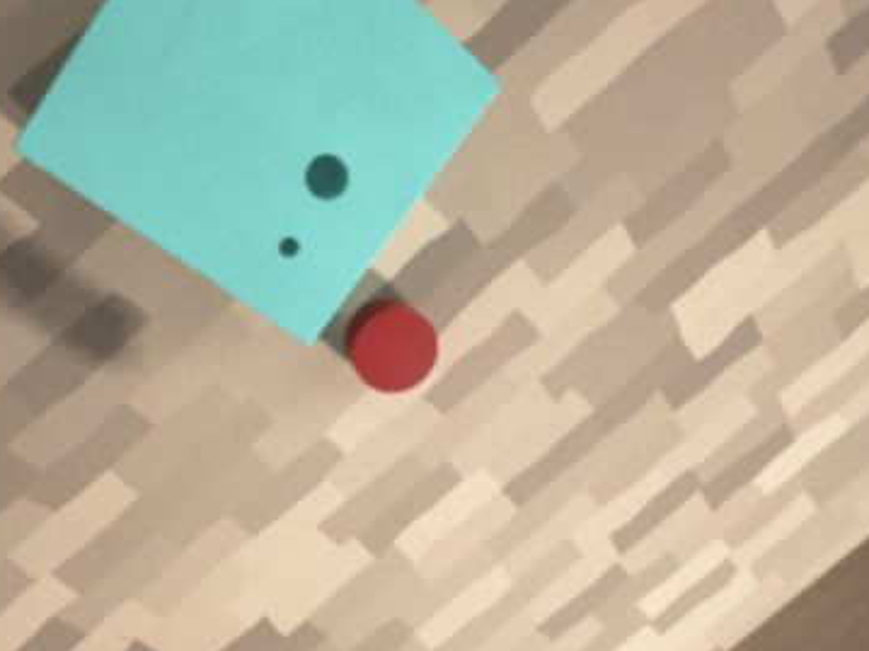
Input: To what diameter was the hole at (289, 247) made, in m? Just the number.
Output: 0.005
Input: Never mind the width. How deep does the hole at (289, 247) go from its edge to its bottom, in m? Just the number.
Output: 0.005
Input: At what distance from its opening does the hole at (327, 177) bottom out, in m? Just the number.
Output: 0.009
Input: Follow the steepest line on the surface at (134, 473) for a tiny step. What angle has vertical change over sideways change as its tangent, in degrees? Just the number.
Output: 0
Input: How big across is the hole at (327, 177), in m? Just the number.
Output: 0.009
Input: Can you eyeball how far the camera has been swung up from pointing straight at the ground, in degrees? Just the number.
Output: 25
